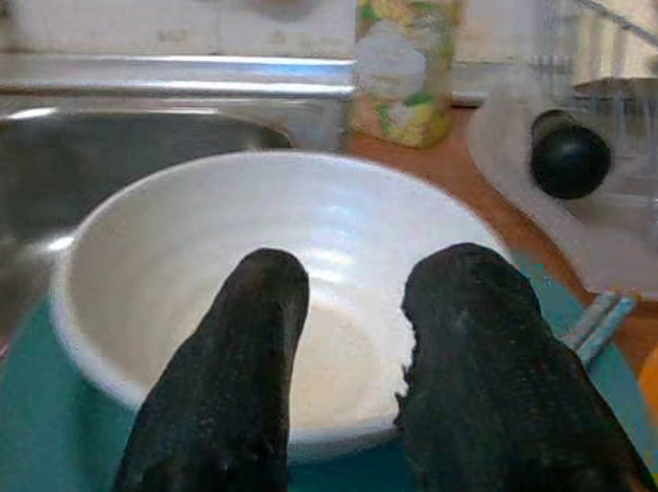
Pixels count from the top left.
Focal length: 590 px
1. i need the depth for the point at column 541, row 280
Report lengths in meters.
Somewhere near 0.275 m.
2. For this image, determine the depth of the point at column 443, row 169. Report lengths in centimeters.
Somewhere near 44.3 cm.
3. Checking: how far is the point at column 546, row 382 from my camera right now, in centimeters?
I'd estimate 6.7 cm.
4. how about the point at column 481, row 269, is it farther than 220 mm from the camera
nope
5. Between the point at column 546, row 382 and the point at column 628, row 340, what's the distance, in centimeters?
Roughly 24.5 cm in a straight line.
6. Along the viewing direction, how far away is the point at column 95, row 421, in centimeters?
21.7 cm.
